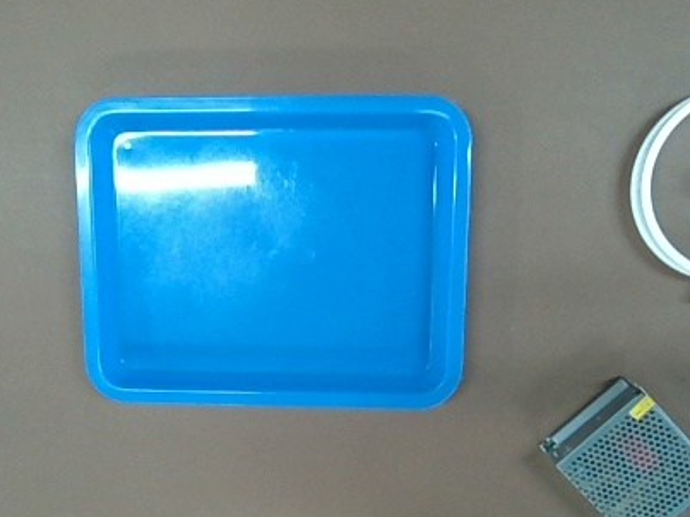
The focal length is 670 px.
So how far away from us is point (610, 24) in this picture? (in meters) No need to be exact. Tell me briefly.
The distance between the lens and point (610, 24) is 0.59 m.
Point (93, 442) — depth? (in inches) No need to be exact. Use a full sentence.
Seen from the camera, point (93, 442) lies at a depth of 24 in.
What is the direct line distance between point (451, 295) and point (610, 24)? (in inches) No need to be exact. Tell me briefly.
The estimated distance from point (610, 24) to point (451, 295) is 10 in.
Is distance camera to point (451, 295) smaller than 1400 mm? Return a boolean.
True
